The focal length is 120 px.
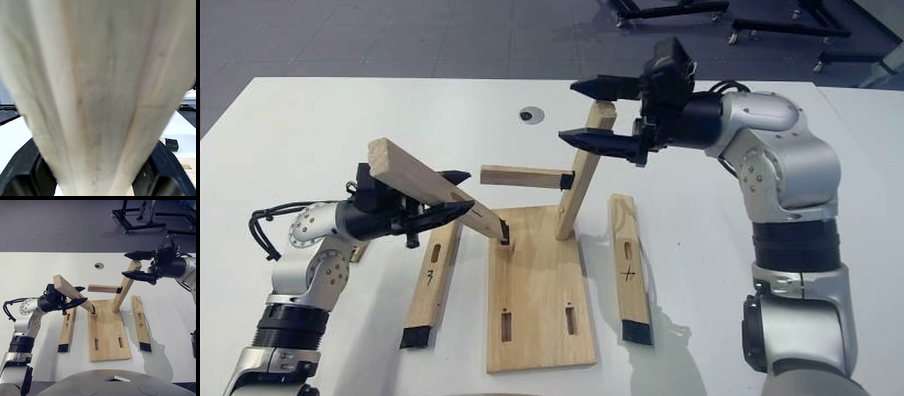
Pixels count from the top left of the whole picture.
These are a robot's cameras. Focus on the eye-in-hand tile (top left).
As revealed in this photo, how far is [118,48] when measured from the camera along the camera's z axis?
0.036 metres

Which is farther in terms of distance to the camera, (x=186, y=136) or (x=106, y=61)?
(x=186, y=136)

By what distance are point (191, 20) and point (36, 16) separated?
1.55 inches

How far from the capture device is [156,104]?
0.141 ft

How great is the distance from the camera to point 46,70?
3.8cm

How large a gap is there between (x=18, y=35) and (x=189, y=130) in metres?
0.493

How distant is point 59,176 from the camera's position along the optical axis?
0.199 feet

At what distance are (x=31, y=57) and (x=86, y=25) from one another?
0.059 feet

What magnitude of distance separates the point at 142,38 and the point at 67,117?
0.035 meters

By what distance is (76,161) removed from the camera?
0.179 feet

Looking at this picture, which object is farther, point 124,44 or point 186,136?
point 186,136

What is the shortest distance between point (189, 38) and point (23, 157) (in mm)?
76

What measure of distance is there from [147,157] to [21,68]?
61 millimetres

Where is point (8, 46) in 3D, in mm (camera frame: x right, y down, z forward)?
(-25, -14, 36)

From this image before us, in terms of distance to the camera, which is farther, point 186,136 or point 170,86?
point 186,136

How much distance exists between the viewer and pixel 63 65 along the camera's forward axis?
0.123ft

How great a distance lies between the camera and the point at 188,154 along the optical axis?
0.286 m

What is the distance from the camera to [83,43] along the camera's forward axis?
3.5 cm

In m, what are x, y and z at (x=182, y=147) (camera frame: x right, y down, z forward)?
(0.219, 0.128, 0.313)

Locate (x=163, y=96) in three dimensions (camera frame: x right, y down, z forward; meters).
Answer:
(0.022, -0.001, 0.042)

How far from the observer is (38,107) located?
0.044 m
